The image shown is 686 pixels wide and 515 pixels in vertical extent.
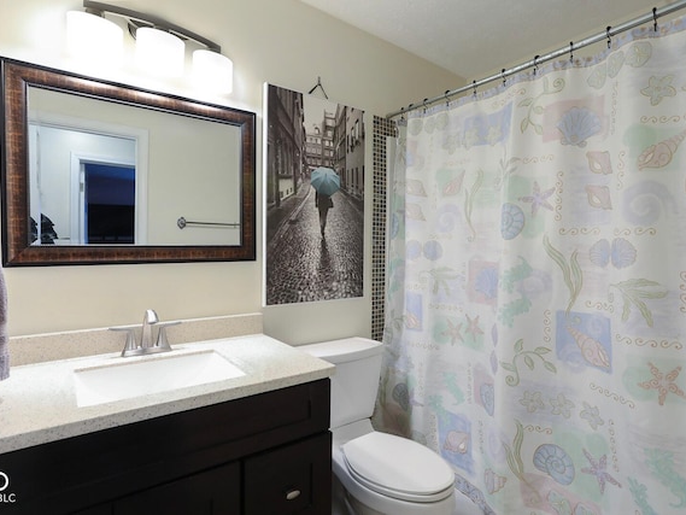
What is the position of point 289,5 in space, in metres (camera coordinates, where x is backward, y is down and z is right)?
(-1.73, -1.20, -0.25)

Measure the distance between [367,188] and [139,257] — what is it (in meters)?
1.24

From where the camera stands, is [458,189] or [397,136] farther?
[397,136]

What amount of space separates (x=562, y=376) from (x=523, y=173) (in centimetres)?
84

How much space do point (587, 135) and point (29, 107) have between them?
198 cm

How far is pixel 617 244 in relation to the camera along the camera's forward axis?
1323mm

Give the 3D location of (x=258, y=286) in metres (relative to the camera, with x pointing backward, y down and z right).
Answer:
(-1.69, 0.13, -0.40)

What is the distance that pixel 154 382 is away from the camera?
4.13 ft

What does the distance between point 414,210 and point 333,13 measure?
1085 millimetres

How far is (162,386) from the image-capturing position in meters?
1.26

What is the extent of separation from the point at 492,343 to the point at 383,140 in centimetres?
126

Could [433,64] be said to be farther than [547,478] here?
Yes

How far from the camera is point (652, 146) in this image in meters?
1.25

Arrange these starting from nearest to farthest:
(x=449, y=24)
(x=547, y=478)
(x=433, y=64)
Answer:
(x=547, y=478) → (x=449, y=24) → (x=433, y=64)

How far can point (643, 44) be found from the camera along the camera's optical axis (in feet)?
4.13

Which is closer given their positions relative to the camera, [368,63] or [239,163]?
[239,163]

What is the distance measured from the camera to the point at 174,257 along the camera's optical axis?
1452 millimetres

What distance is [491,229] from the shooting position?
171 cm

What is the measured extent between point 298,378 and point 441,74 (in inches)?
87.2

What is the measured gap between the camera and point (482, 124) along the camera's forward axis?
176 centimetres

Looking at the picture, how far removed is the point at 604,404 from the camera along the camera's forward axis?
138 centimetres

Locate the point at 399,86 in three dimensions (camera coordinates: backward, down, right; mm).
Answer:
(-2205, -1028, 337)

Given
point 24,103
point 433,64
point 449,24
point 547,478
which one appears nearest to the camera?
point 24,103
